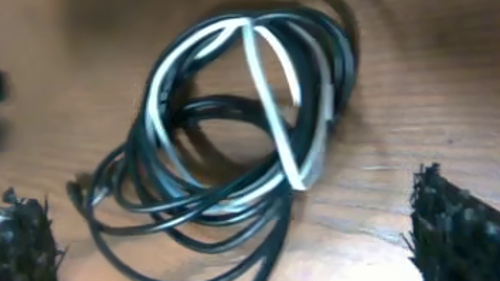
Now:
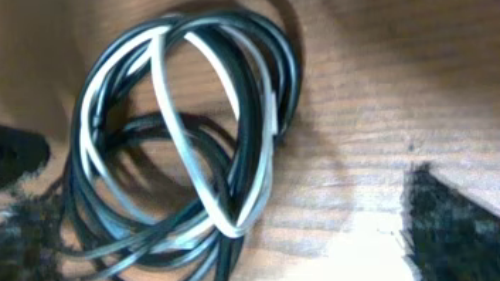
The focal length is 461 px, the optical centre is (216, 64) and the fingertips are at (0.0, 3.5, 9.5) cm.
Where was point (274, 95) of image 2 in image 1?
[331, 86]
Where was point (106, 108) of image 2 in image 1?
[174, 87]
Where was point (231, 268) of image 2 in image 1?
[288, 223]
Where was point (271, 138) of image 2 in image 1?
[325, 122]
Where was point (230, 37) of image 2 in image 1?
[297, 32]
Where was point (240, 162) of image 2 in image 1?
[296, 140]
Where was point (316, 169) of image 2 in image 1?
[362, 154]
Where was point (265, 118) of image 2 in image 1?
[321, 105]
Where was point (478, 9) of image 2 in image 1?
out of view
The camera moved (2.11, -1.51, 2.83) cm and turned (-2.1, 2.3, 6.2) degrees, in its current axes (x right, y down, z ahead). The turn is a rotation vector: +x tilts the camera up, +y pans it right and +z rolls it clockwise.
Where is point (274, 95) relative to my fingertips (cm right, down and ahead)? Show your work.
Same point in image 1: (331, 86)
Lens distortion: small
Corrected for the turn = (331, 86) rotated by (2.1, -2.3, -6.2) degrees = (312, 58)
Shift in x = 312 - 274 = 38 px
Pixels from centre = 312 - 216 = 96 px
Depth = (focal length * move right - pixels from centre * move ahead) / shift = (461 * 2.11 - 96 * 2.83) / 38 = (972.71 - 271.68) / 38 = 701.03 / 38 = 18.4 cm
Right of the camera = (x - centre x) * depth / focal length = (274 - 216) * 18.4 / 461 = 2.3 cm
Down from the camera = (y - centre y) * depth / focal length = (95 - 64) * 18.4 / 461 = 1.2 cm
From the fingertips = (right, down, depth) - fingertips = (2.3, 1.2, 18.4) - (0.0, 3.5, 9.5) = (2.3, -2.3, 8.9) cm
Is that point where the fingertips would close? no
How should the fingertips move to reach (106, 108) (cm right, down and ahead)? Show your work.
Same point in image 1: (174, 87)
Lens distortion: small
Corrected for the turn = (174, 87) rotated by (2.1, -2.3, -6.2) degrees = (157, 76)
Shift in x = 157 - 106 = 51 px
Pixels from centre = 157 - 216 = -59 px
Depth = (focal length * move right - pixels from centre * move ahead) / shift = (461 * 2.11 - (-59) * 2.83) / 51 = (972.71 - (-166.97)) / 51 = 1139.68 / 51 = 22.3 cm
Right of the camera = (x - centre x) * depth / focal length = (106 - 216) * 22.3 / 461 = -5.3 cm
Down from the camera = (y - centre y) * depth / focal length = (108 - 64) * 22.3 / 461 = 2.1 cm
From the fingertips = (right, down, depth) - fingertips = (-5.3, 2.1, 22.3) - (0.0, 3.5, 9.5) = (-5.3, -1.4, 12.8) cm
Is that point where the fingertips would close? no
